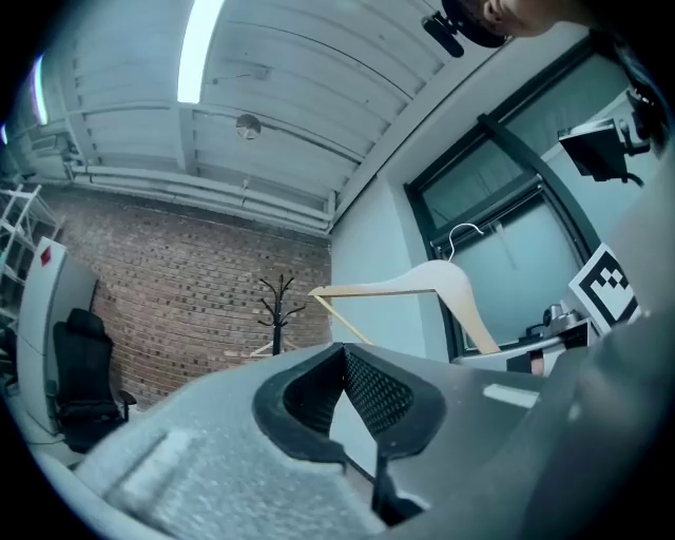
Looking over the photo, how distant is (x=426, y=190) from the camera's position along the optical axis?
51.77 inches

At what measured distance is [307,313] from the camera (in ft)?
5.244

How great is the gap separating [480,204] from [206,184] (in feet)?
7.213

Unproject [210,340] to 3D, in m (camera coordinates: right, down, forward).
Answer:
(-1.109, 0.623, 1.075)

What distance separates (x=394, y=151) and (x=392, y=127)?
0.222 m

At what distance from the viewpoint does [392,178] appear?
1323mm

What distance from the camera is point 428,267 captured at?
19.2 cm

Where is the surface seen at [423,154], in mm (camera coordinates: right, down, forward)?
(711, -966, 1096)

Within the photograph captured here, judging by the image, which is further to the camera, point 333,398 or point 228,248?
point 228,248

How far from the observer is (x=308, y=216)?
5.578ft

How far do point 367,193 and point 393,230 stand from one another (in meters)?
0.705

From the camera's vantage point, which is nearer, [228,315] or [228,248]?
[228,315]

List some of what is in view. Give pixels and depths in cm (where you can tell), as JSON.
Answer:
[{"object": "hanger", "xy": [443, 290]}, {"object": "rack", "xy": [276, 307], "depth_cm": 109.4}]

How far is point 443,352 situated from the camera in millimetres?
786

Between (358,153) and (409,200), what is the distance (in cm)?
69.7

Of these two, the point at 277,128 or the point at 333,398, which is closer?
the point at 333,398

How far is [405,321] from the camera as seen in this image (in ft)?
2.914

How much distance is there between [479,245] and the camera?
84.3 cm
